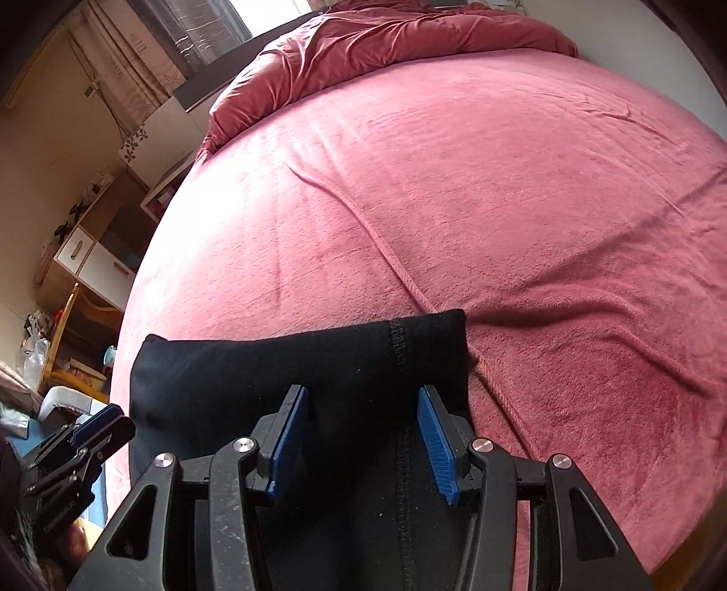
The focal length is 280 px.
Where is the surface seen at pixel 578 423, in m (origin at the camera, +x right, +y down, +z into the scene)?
(0.124, 0.060, 0.116)

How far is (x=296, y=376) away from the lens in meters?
0.130

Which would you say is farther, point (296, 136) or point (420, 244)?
point (296, 136)

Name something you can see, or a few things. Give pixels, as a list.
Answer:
- wooden desk (86, 254)

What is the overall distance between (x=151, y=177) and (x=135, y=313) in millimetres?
1623

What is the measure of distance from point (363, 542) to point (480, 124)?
0.446 meters

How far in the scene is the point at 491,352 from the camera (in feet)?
0.515

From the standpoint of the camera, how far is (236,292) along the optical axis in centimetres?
27.1

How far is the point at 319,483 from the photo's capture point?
11.9 centimetres

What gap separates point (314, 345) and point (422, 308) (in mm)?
86

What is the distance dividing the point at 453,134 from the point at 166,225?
667 millimetres

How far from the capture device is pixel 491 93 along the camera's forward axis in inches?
13.35

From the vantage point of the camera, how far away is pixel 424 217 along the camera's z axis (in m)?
0.230

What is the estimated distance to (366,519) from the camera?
0.107 m

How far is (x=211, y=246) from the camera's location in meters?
0.355

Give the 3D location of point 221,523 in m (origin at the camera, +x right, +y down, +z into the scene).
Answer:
(-0.031, 0.045, 0.043)

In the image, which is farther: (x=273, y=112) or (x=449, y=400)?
(x=273, y=112)

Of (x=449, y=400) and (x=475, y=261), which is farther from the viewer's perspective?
(x=475, y=261)
